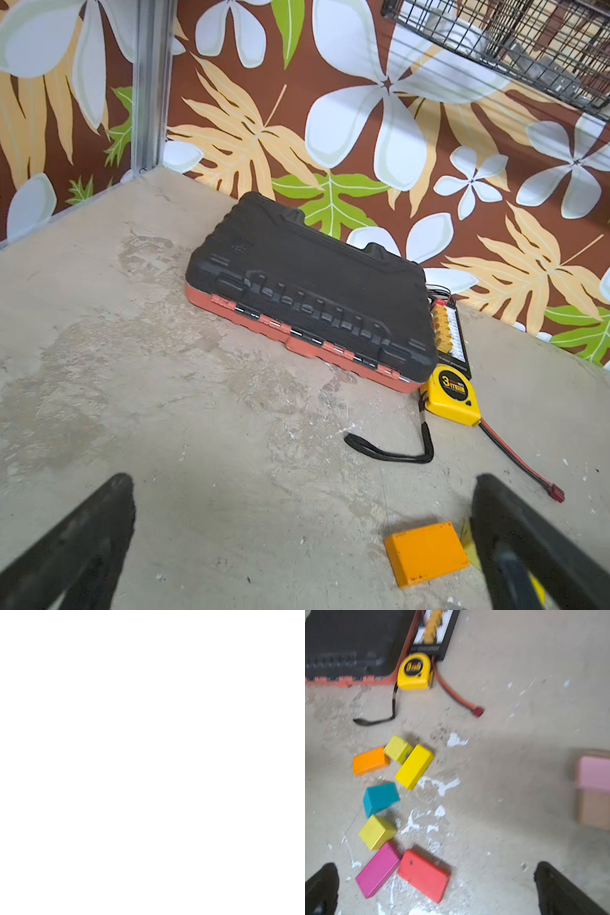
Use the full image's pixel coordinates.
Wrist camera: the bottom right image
- the red brick at (424,874) observed depth (millimeters): 232
- the red brick at (424,874) long side (millimeters): 61
